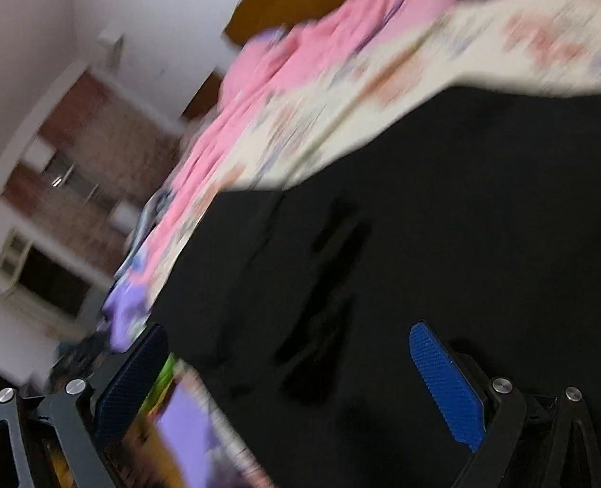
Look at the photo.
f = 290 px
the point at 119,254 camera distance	3.65 m
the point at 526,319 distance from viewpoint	0.09 m
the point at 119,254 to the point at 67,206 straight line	1.08 m
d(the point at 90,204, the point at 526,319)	4.48 m
